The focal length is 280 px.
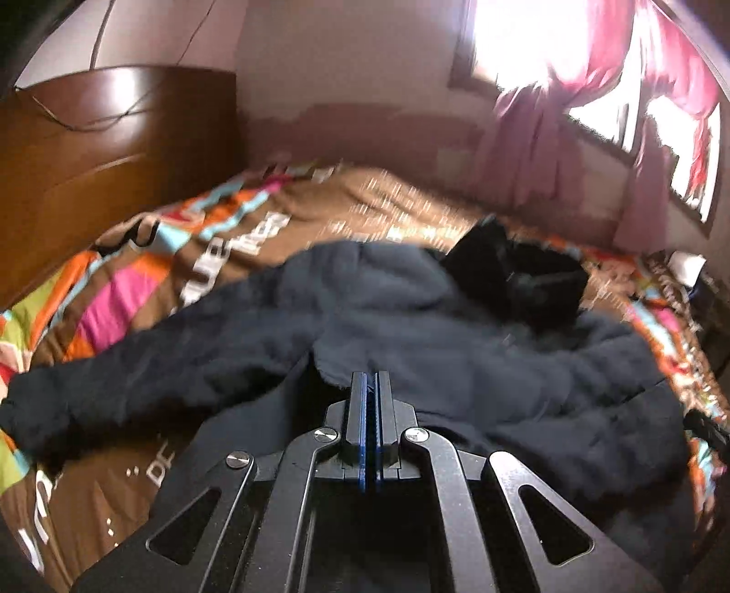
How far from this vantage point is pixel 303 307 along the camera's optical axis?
0.256 meters

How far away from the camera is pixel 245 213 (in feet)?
1.822

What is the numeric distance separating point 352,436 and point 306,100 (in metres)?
1.201

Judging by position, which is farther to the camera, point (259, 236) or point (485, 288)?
point (259, 236)

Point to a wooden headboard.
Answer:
[91, 151]

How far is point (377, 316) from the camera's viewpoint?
264 millimetres

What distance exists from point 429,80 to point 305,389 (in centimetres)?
110.2

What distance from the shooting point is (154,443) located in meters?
0.136

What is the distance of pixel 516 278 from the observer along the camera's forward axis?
0.352 m

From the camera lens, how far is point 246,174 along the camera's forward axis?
1.009m

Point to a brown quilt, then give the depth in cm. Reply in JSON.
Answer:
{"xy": [320, 215], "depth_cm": 56.8}

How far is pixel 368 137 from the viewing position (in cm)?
94.3

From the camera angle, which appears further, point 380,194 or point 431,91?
point 431,91

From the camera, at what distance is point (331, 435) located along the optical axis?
0.078 m

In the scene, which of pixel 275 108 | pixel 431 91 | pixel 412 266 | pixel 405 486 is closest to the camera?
pixel 405 486

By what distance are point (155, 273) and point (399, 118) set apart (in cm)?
96.4

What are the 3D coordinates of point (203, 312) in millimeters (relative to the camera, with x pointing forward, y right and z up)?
(252, -167, -6)

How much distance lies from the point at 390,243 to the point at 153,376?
30.4 cm

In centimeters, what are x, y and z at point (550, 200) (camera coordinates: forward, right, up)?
(86.0, 72.2, 41.4)

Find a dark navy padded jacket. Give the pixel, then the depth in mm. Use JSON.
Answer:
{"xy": [411, 329], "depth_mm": 261}
